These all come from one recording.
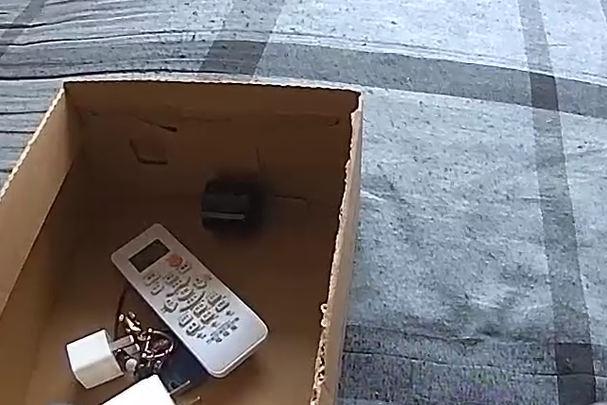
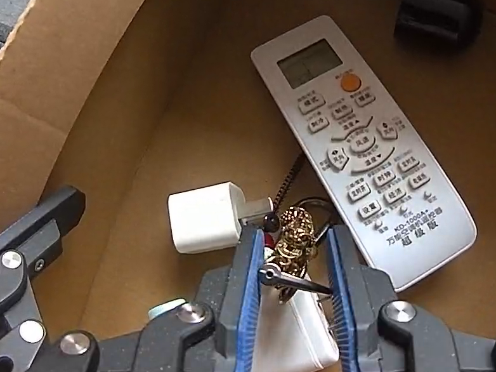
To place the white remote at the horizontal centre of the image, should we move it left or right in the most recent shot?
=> left
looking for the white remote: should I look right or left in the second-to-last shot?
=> left
